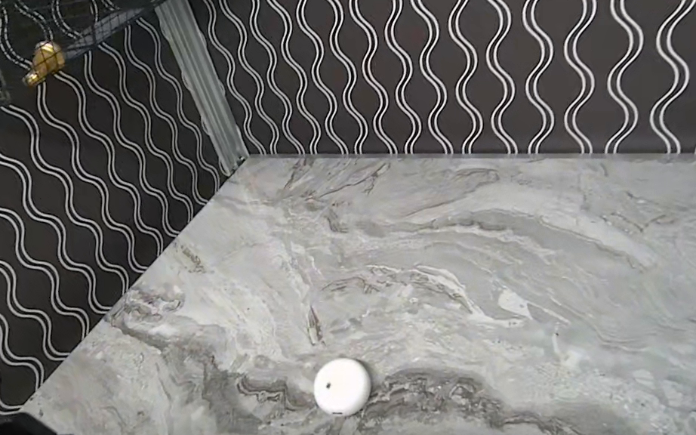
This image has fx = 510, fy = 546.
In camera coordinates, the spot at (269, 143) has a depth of 874 mm.
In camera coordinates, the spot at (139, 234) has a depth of 738 mm.
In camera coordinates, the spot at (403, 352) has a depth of 465 mm.
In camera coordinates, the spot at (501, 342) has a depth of 451 mm.
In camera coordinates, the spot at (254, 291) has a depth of 579 mm.
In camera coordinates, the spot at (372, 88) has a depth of 729 mm.
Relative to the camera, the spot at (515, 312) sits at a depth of 472 mm.
